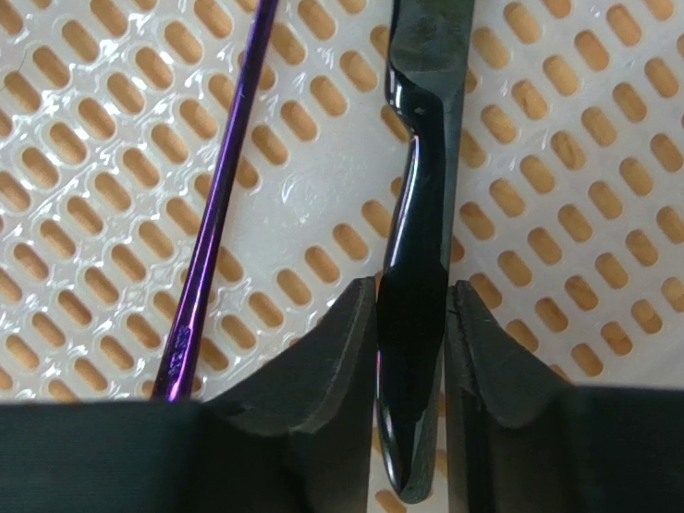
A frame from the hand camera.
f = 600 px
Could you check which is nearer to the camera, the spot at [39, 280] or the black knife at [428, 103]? black knife at [428, 103]
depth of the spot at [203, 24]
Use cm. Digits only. 14.1
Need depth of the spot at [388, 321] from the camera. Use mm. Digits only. 133
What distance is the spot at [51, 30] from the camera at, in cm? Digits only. 14.5
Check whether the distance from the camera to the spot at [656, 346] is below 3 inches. Nope
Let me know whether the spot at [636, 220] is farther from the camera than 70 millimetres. Yep
